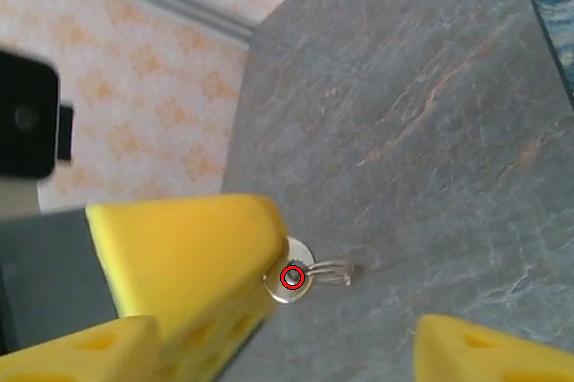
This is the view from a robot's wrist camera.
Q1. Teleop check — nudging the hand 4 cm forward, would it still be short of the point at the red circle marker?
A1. Nope

